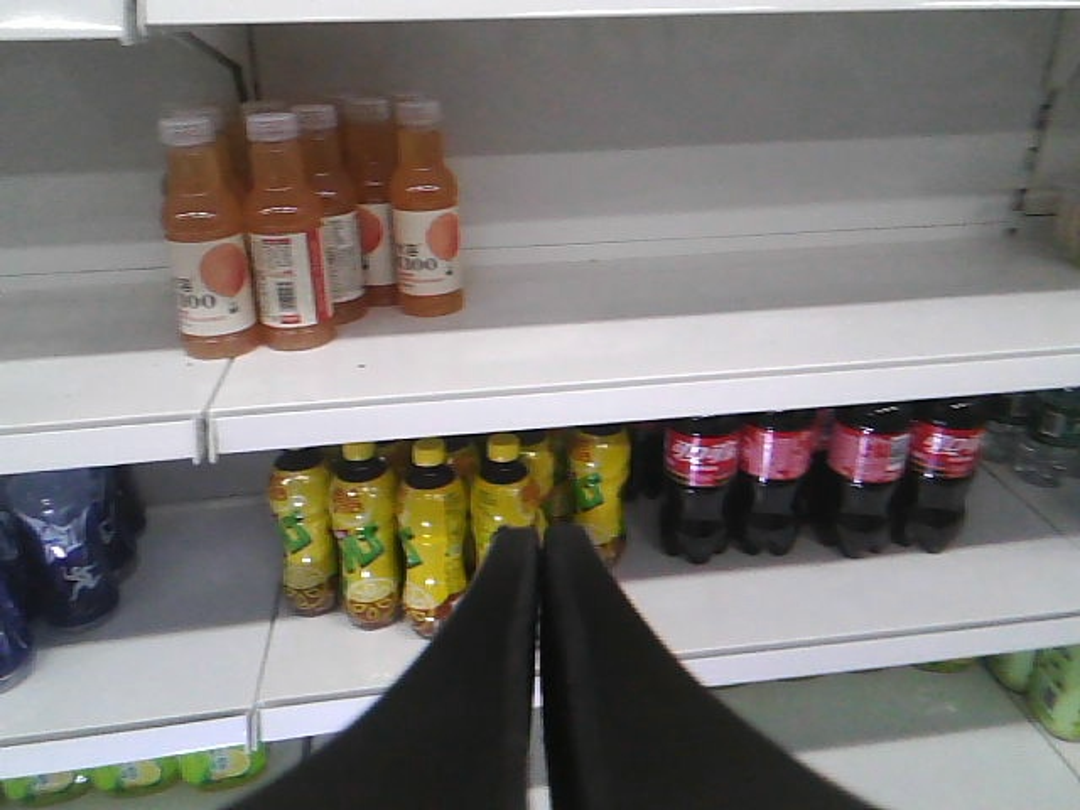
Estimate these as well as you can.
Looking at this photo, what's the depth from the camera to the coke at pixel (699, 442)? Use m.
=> about 0.857 m
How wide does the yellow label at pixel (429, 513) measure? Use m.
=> about 0.057 m
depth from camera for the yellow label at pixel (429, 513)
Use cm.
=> about 76.4 cm
